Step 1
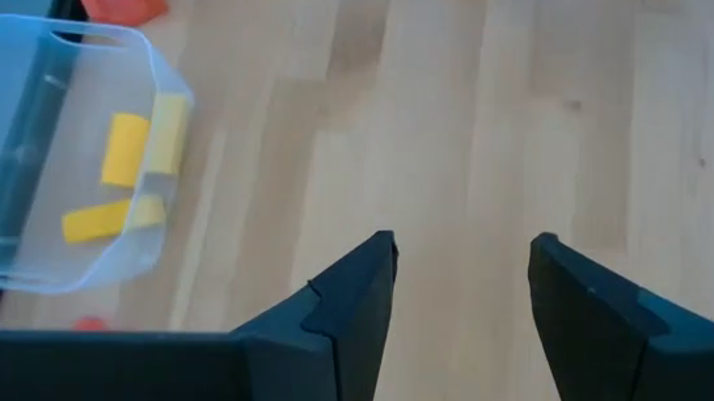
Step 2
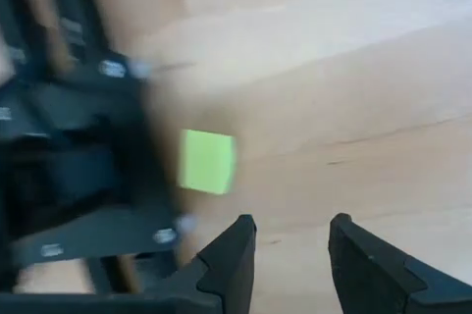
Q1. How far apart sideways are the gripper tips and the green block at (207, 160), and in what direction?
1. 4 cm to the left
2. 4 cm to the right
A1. 1

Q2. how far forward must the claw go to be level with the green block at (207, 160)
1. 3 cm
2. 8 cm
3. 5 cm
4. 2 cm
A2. 2

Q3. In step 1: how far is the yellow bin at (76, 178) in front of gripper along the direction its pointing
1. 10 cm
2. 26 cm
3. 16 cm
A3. 2

